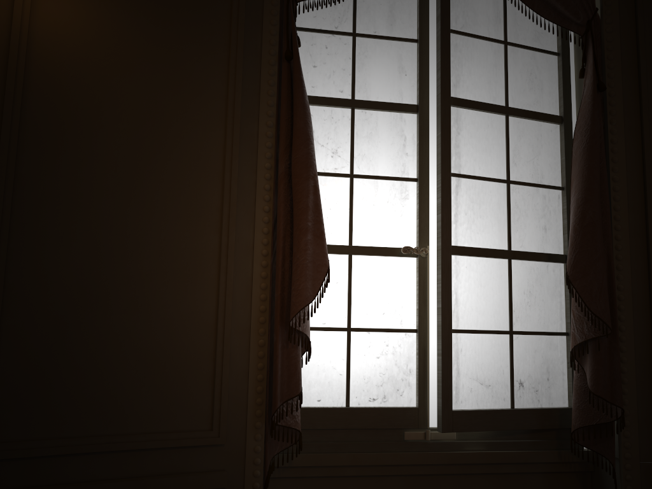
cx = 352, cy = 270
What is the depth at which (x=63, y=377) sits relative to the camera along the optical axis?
1.66m

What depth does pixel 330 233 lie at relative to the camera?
2286 millimetres

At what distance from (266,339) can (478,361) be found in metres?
0.86

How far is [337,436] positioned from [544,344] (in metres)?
0.93

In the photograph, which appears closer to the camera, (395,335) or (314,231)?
(314,231)

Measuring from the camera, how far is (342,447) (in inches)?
85.1

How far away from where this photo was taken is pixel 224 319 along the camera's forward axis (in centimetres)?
187

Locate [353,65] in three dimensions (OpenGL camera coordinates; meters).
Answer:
(0.01, 0.87, -2.39)

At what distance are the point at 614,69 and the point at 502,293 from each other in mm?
1006

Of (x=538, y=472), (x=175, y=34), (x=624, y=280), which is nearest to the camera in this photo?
(x=175, y=34)

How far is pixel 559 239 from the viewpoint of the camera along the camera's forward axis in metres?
2.43

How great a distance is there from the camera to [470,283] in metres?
2.26

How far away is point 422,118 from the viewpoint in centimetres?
239

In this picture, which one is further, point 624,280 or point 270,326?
point 624,280

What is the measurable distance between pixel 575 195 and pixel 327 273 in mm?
1026

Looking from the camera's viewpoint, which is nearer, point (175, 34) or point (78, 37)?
point (78, 37)

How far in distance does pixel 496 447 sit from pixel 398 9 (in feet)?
6.20

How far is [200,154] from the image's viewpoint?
1.91m

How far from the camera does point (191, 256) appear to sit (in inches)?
73.5

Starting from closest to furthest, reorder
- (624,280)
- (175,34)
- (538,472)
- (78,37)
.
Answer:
1. (78,37)
2. (175,34)
3. (624,280)
4. (538,472)

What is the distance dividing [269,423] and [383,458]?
0.52 m

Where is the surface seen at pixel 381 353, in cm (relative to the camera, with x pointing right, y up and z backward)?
(12, -33, -226)

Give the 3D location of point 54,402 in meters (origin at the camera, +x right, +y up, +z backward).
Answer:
(-0.86, -0.38, -1.64)
